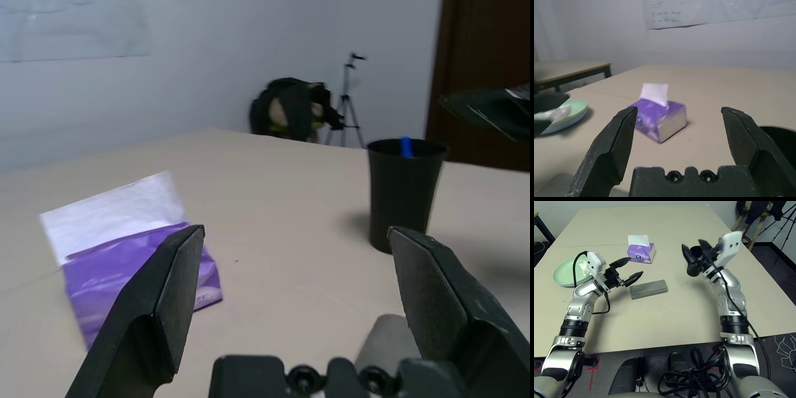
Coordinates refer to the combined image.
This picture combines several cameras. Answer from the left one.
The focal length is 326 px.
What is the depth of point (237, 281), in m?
0.338
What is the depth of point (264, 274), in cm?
34.8
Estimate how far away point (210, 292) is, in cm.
28.9
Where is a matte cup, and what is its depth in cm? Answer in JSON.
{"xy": [403, 194], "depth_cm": 34.5}
